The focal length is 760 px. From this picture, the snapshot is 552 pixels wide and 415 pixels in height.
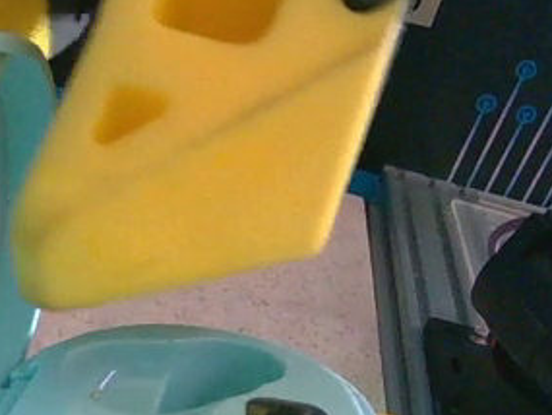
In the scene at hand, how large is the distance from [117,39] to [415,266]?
0.572 metres

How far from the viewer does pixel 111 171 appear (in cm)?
5.9

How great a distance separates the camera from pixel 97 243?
0.061 metres

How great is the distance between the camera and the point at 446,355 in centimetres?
52.1

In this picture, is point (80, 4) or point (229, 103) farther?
point (80, 4)

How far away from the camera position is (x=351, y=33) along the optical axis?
6.4cm

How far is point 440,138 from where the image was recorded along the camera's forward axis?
0.719 meters

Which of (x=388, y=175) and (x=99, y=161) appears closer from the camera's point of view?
(x=99, y=161)

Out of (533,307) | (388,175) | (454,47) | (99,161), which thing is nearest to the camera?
(99,161)

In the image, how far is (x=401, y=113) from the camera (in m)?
0.707

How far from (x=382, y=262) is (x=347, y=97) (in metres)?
0.560

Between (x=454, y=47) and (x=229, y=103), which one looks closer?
(x=229, y=103)

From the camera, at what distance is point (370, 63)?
6.5cm

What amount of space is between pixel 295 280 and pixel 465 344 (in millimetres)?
122

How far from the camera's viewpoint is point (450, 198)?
0.721m

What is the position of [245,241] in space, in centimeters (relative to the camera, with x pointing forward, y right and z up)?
(6.9, -0.3, -0.3)

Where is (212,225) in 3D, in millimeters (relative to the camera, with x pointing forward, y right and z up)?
(67, -6, -2)

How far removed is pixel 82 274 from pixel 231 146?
0.66 inches

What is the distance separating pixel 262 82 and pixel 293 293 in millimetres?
487

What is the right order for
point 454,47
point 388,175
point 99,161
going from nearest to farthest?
point 99,161 → point 454,47 → point 388,175

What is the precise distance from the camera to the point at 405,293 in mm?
585

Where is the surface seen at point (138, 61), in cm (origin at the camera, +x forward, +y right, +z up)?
(6.2, -1.2, 1.2)

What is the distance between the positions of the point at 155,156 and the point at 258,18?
0.018 m
